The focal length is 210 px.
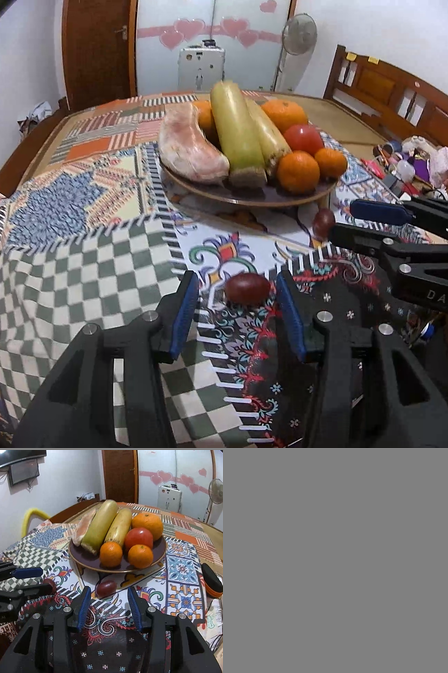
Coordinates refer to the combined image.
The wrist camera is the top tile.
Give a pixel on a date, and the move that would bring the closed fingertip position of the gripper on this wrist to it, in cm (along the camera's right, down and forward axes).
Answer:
(247, 289), offset (0.5, 0.4, -1.2)

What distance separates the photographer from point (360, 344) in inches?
2.26

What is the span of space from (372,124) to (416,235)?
1.34 m

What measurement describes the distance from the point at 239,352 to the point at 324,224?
0.12 metres

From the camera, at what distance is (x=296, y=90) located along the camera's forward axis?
172.7 cm

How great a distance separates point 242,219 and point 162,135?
10.9 centimetres

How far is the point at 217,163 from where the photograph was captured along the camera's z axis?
0.16 metres

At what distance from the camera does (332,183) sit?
0.583 feet

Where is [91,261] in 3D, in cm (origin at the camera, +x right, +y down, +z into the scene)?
(-10.5, 2.9, 14.1)

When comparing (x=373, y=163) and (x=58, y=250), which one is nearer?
(x=58, y=250)

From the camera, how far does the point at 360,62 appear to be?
0.91 meters

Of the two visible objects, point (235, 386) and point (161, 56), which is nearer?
point (235, 386)

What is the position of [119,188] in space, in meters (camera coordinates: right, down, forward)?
(-0.110, -0.036, 0.201)

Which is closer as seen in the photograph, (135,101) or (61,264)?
(61,264)

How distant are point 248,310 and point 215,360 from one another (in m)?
0.04

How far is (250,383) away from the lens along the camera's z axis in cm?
9.2

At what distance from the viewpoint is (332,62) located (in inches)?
45.87

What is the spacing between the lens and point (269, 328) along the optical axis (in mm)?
116
